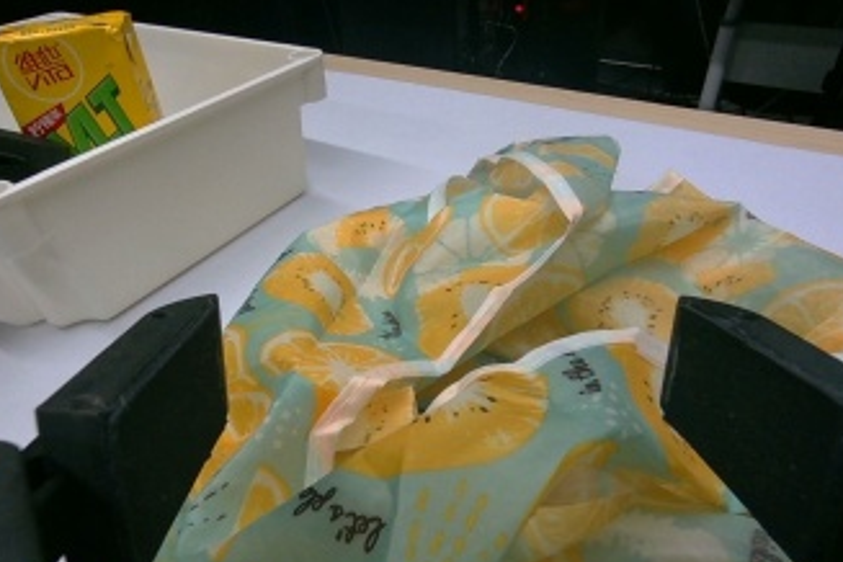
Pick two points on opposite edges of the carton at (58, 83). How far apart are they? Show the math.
Physical size ≈ 7.0 cm
Edge pixels: (9, 100), (141, 56)
Size in pixels = sqrt((141 - 9)^2 + (100 - 56)^2) = 139 px
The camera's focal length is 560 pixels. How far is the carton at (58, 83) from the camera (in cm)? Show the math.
Distance = focal length * physical size / size in pixels = 560 * 7.0 / 139 = 28.2 cm
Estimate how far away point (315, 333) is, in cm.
16.7
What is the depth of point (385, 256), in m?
0.227
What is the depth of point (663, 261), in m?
0.212
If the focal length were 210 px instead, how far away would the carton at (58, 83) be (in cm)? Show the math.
Distance = focal length * physical size / size in pixels = 210 * 7.0 / 139 = 10.6 cm
